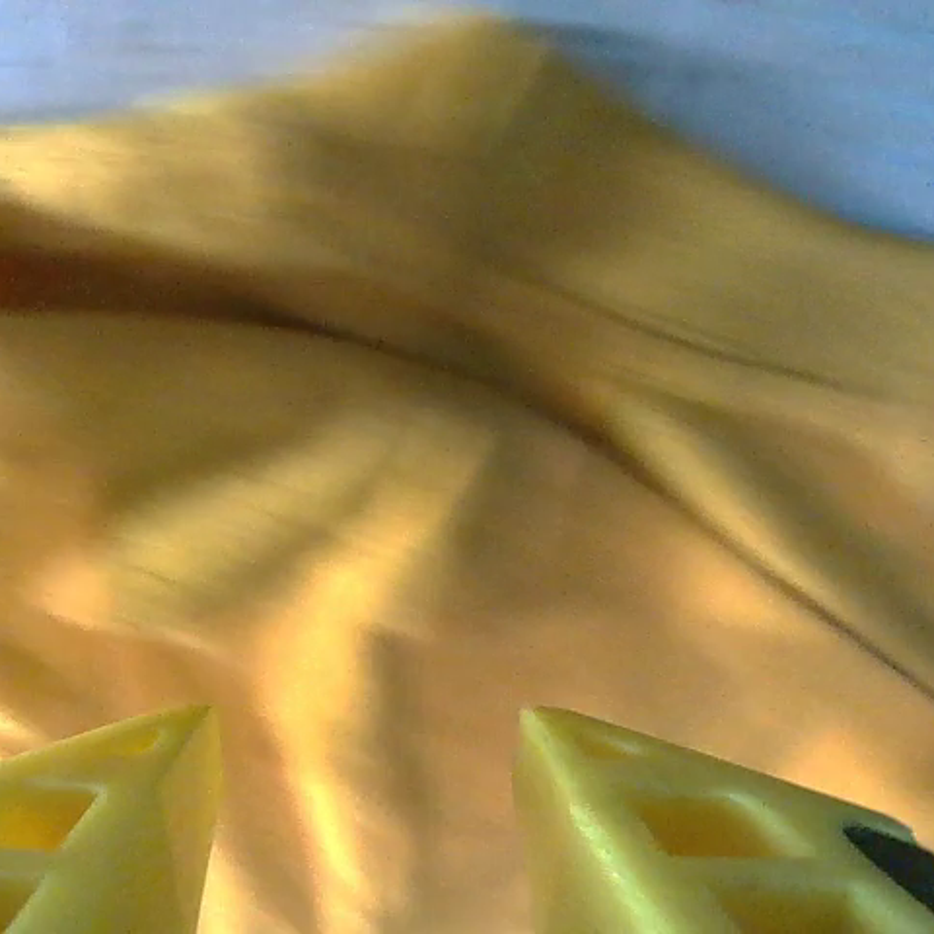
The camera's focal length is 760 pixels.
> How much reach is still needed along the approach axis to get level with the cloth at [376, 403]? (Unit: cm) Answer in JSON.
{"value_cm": 2.4}
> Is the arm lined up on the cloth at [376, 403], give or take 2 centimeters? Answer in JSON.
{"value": false}
